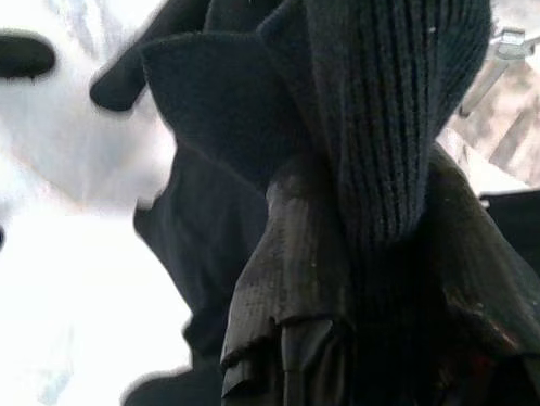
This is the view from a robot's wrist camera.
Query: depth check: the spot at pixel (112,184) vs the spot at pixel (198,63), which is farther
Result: It would be the spot at pixel (112,184).
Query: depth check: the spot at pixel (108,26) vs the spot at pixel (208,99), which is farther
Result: It would be the spot at pixel (108,26).
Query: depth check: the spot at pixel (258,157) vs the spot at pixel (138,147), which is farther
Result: It would be the spot at pixel (138,147).
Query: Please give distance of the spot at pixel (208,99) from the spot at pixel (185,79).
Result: About 0.3 in, straight-line.
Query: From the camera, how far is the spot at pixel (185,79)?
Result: That's 4.4 in.
